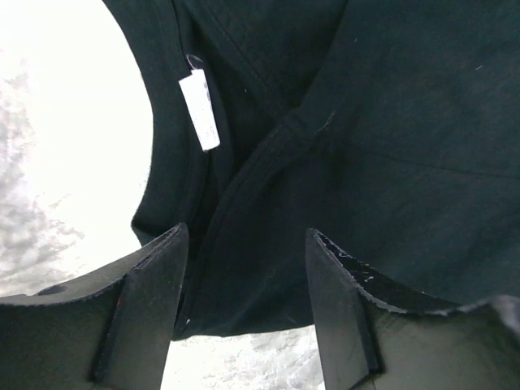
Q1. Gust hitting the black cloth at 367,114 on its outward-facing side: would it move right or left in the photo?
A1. Left

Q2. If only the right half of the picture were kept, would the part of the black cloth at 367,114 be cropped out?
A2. No

